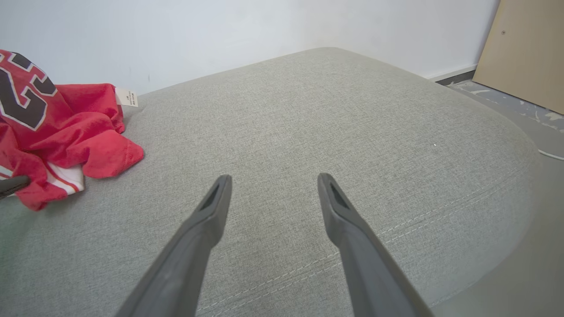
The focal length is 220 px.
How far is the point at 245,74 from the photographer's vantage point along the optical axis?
0.406 m

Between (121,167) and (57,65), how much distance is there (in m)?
0.556

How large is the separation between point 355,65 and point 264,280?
37.6cm

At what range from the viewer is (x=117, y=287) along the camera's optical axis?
0.162 meters

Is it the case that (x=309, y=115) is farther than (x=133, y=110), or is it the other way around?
(x=133, y=110)

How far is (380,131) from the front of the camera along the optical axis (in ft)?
0.769

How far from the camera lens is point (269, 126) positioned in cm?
25.9

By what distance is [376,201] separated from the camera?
0.613ft

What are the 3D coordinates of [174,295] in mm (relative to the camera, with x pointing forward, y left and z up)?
(57, 30, -33)

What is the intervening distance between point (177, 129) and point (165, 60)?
43.1 centimetres

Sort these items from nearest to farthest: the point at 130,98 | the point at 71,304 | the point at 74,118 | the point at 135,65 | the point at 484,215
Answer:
the point at 71,304, the point at 484,215, the point at 74,118, the point at 130,98, the point at 135,65

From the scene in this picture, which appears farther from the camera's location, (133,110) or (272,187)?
(133,110)

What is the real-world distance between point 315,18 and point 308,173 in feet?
2.042

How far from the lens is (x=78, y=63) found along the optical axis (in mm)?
520

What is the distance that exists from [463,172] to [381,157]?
0.074 m

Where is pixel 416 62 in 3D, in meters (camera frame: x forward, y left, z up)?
(0.799, -0.508, 0.427)

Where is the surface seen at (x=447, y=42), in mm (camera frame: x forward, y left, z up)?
(787, -625, 501)

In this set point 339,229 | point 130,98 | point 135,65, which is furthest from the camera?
point 135,65

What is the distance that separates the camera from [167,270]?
61 mm

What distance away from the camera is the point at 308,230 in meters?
0.177

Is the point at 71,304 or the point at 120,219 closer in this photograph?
the point at 71,304

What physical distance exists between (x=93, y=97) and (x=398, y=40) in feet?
2.874

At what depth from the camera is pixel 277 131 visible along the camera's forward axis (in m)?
0.252
